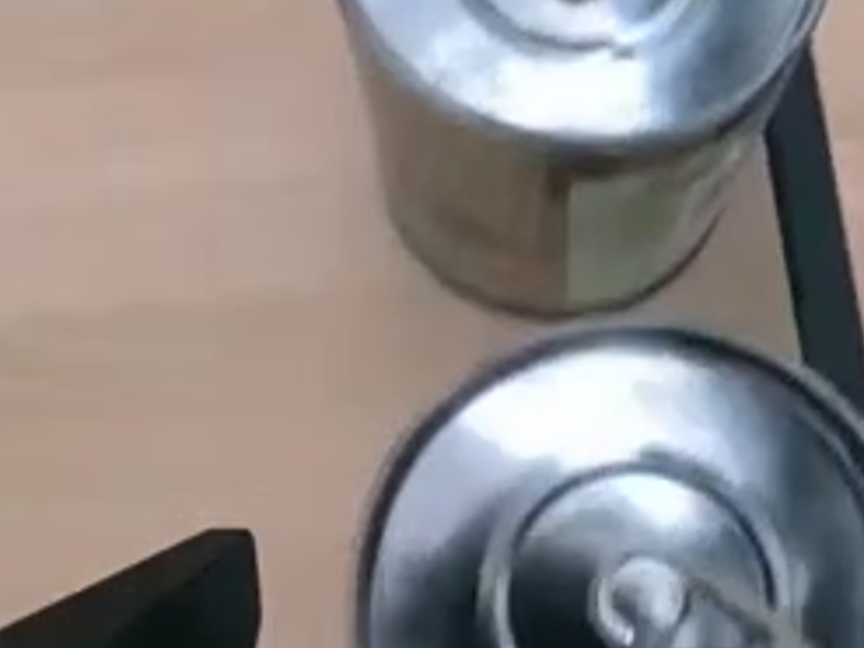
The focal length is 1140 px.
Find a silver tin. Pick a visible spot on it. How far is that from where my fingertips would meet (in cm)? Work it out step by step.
Where the fingertips would meet: pixel (670, 590), depth ≈ 11.0 cm
Silver tin: pixel (568, 89), depth ≈ 16.3 cm
Ahead = object depth - fingertip depth = 16.3 - 11.0 = 5.3 cm
Right of the fingertips ≈ -1.0 cm
Down from the fingertips ≈ -6.3 cm
Straight-line distance = √(ahead² + right² + down²) = √(5.3² + (-1.0)² + (-6.3)²) = 8.3 cm
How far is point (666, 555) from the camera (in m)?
0.14
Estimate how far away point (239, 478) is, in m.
0.23
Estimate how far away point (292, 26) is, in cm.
25.7
